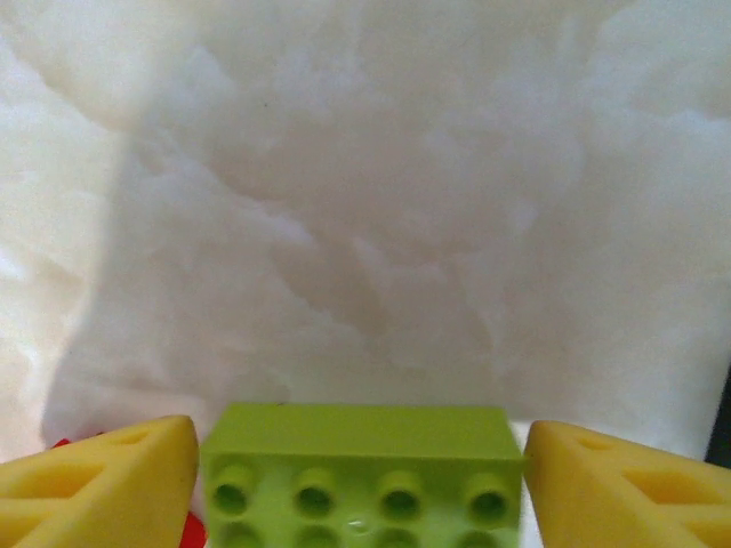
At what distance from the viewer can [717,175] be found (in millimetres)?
88

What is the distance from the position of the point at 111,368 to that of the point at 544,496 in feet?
0.325

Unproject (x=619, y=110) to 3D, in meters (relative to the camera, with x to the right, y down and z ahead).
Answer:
(0.051, -0.033, 0.086)

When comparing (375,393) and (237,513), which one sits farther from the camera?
(375,393)

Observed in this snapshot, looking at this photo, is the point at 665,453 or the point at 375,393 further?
the point at 375,393

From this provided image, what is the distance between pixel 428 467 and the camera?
0.080 meters

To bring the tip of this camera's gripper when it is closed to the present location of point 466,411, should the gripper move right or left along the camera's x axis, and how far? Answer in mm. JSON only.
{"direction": "right", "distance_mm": 23}

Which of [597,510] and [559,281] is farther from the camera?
[559,281]

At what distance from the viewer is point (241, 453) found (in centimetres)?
8.2

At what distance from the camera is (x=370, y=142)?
0.298 ft

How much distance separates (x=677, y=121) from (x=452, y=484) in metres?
0.081

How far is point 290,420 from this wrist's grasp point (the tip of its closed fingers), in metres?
0.015

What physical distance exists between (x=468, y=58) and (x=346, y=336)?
0.062m

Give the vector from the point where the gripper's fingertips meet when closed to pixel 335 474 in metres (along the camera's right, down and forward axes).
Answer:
(-0.005, 0.001, -0.013)

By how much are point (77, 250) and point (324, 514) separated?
7.8 centimetres

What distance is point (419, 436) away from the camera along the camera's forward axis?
0.086 metres

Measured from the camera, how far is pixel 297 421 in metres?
0.093

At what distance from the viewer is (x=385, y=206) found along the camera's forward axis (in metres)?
0.093

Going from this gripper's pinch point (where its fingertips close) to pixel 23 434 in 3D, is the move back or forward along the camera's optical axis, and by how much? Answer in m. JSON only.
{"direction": "forward", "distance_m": 0.018}

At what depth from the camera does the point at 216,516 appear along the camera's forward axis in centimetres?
8.4

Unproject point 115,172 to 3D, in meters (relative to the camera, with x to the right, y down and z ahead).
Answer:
(-0.052, -0.023, 0.096)

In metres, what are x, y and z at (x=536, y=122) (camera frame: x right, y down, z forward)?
(0.035, -0.031, 0.088)

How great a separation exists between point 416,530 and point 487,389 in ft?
0.112

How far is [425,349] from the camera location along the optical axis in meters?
0.100
